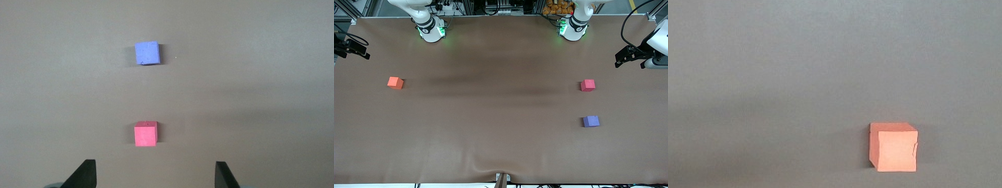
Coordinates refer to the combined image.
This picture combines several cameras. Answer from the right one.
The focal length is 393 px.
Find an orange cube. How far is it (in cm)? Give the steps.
Pixel: (895, 147)
Opposite edges: (869, 147), (917, 147)
Size in pixels = 917 − 869 = 48 px
Physical size ≈ 7.6 cm
Depth = focal length × physical size / size in pixels = 393 × 7.6 / 48 = 62.2 cm
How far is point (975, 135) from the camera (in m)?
0.646
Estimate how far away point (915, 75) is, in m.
0.629
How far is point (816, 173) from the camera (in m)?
0.668
